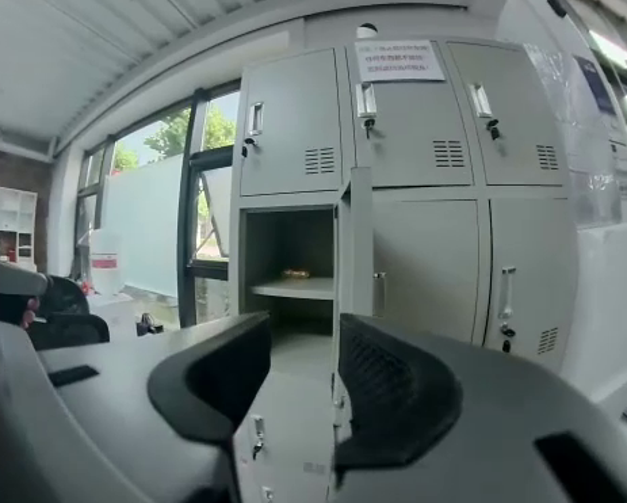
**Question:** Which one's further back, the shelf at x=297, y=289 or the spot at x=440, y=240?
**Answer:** The shelf at x=297, y=289 is farther.

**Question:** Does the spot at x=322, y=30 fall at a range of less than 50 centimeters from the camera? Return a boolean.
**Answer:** false

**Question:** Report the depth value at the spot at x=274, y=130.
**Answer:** Around 45.7 centimeters.

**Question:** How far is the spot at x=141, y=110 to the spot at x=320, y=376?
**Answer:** My estimate is 269.1 centimeters.

